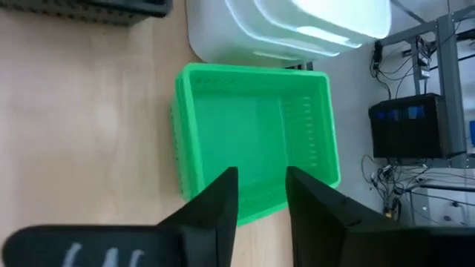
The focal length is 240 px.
Q: Under 0.08 m from my fingertips to the basket at [253, 113]?
A: No.
